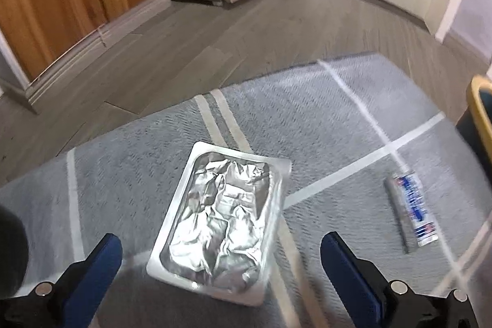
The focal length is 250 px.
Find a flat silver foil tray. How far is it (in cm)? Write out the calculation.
Pixel: (220, 220)
Endpoints: (168, 208), (274, 234)
Apparent size = √((274 − 168)² + (234 − 208)²) = 109 px
Real size ≈ 6.5 cm
Distance from the camera = focal length × real size / apparent size = 250 × 6.5 / 109 = 14.9 cm
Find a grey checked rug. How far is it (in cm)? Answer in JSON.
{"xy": [326, 98], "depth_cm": 19.6}
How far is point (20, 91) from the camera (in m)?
0.492
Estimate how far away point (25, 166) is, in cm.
45.5
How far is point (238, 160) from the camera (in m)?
0.168
